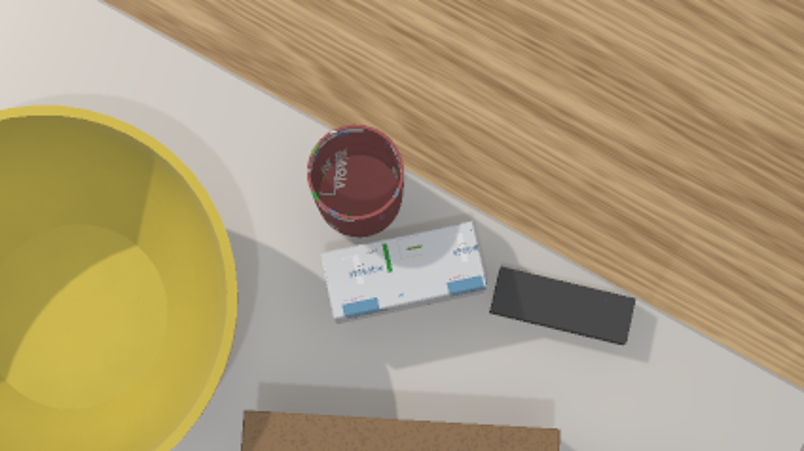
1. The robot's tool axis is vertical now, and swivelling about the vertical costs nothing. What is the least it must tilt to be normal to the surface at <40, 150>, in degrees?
Roughly 62°.
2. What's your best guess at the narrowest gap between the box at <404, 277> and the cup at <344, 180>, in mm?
Roughly 8 mm.
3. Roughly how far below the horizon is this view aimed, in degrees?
Roughly 80°.
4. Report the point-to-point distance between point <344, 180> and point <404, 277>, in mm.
Roughly 71 mm.
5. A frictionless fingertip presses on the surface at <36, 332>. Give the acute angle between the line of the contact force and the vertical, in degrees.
Roughly 0°.
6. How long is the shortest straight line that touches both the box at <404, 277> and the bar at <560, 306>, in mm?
Roughly 5 mm.
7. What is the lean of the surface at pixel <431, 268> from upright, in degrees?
Roughly 90°.
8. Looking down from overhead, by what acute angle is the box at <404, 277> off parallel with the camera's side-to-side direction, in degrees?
Roughly 12°.
